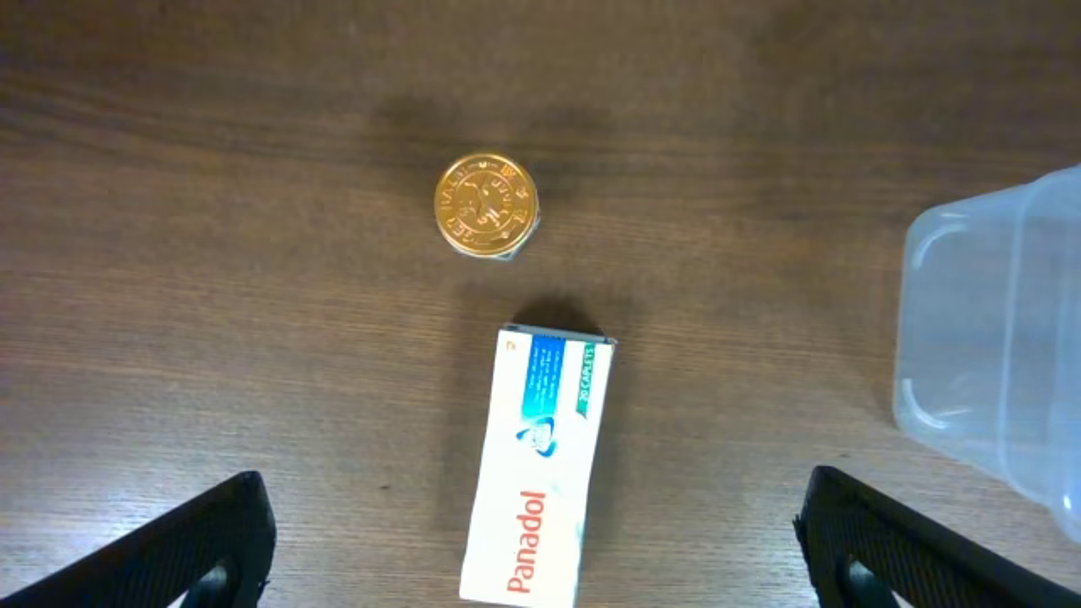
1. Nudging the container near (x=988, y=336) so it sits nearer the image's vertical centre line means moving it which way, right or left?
Left
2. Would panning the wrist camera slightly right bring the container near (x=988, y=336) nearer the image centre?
Yes
